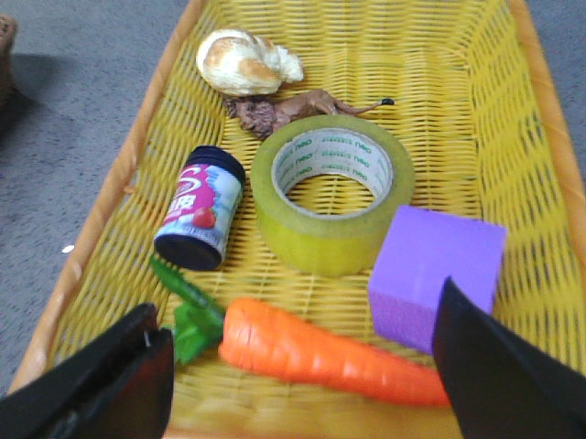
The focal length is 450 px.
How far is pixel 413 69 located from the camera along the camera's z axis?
0.42 metres

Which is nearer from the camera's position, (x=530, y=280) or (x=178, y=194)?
(x=530, y=280)

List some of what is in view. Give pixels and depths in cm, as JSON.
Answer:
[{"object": "small can", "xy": [200, 208], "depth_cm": 30.0}, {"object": "tape", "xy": [331, 187], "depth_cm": 36.2}]

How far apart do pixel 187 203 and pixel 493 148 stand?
229 mm

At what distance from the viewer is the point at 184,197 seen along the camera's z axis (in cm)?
30.7

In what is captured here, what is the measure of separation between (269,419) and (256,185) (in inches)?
5.60

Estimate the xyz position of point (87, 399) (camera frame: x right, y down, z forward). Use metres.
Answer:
(-0.034, 0.032, 0.077)

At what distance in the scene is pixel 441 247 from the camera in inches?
9.69

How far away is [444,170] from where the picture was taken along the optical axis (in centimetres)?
35.9

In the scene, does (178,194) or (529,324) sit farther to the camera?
(178,194)

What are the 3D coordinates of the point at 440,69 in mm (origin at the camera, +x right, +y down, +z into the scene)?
(140, -130, 421)

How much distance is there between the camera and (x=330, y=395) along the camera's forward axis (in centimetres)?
25.1

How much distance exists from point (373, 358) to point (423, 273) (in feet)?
0.18

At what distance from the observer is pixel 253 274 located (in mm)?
319

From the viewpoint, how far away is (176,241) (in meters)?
0.29

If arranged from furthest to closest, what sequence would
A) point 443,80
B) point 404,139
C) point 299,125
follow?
1. point 443,80
2. point 404,139
3. point 299,125

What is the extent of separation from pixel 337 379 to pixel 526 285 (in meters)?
0.12

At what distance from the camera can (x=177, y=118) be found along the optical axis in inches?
14.39
